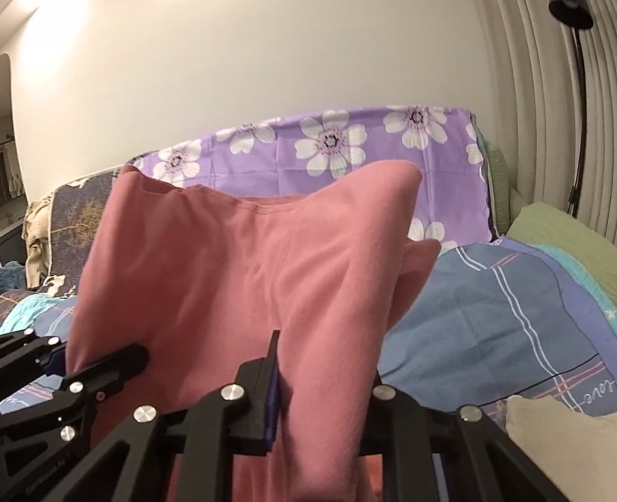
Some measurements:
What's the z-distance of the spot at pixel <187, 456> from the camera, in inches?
2.0 inches

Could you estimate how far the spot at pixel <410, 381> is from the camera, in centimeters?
42.0 centimeters

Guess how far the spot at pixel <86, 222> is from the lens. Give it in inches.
40.8 inches

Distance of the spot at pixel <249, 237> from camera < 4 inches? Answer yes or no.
no

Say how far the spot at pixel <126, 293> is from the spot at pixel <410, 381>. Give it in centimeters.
43.8 centimeters

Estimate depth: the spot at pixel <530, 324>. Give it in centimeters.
39.4 centimeters

